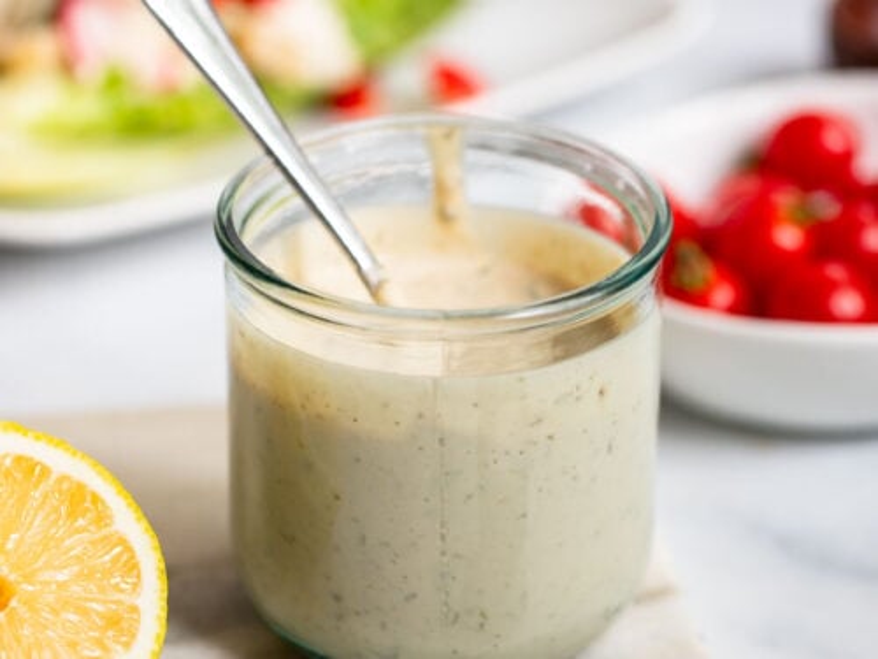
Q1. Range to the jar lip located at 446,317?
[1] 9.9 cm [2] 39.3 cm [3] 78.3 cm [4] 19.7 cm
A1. 2

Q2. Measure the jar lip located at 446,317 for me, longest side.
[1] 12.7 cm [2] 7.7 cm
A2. 2

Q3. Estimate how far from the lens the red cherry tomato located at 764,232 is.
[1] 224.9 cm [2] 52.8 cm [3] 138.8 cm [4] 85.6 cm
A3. 2

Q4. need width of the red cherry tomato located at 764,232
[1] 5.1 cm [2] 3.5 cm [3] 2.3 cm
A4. 3

